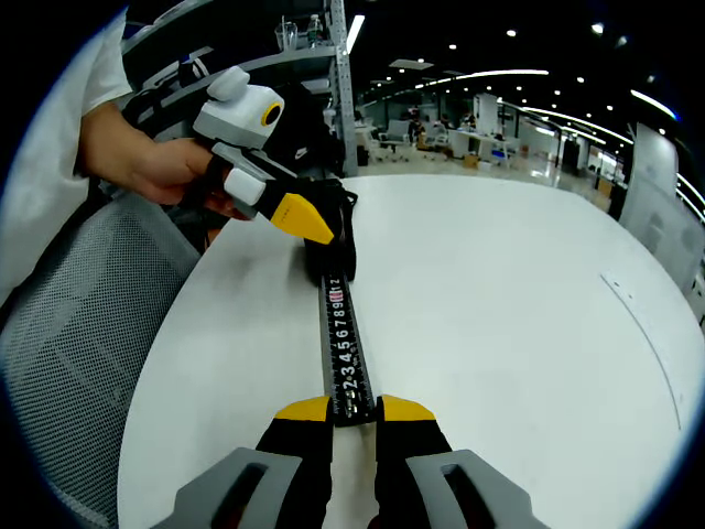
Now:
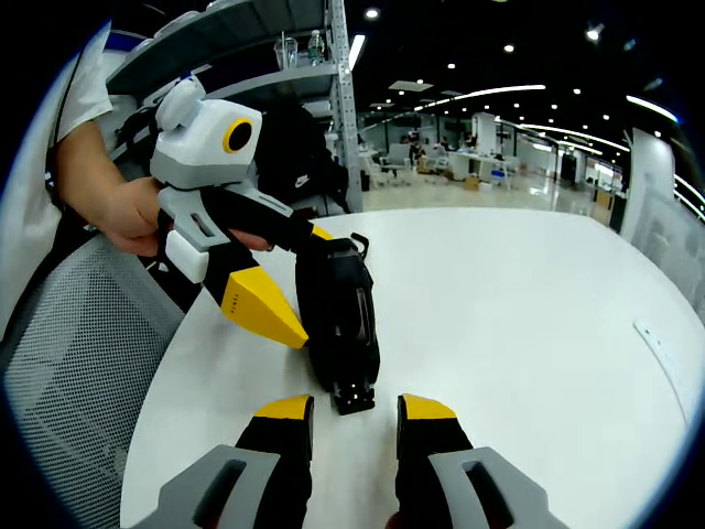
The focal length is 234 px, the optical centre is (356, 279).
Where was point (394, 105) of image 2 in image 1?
[395, 82]
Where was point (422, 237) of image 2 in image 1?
[405, 196]
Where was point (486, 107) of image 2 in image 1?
[488, 88]
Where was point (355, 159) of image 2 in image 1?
[352, 134]
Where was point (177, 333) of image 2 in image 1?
[194, 270]
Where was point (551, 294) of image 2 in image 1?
[516, 241]
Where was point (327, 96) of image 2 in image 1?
[326, 74]
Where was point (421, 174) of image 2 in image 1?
[420, 151]
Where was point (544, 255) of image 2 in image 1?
[517, 214]
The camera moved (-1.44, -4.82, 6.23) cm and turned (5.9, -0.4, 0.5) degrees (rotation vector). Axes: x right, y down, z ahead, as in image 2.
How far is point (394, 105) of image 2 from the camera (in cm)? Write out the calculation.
In image 1: (395, 82)
Lens distortion: too large to triangulate
Depth by eye ~ 456.1 cm
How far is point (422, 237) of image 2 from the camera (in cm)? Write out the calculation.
In image 1: (405, 196)
Lens distortion: small
Without the rotation = (405, 196) rotated by (-5.9, 0.4, -0.5) degrees = (405, 222)
Disparity in x = 405 - 422 = -17 px
Pixels from centre = 405 - 356 = 49 px
Depth = (focal length * move right - pixels from centre * move ahead) / disparity = (234 * (-1.44) - 49 * 6.23) / (-17) = (-336.96 - 305.27) / (-17) = -642.23 / (-17) = 37.8 cm
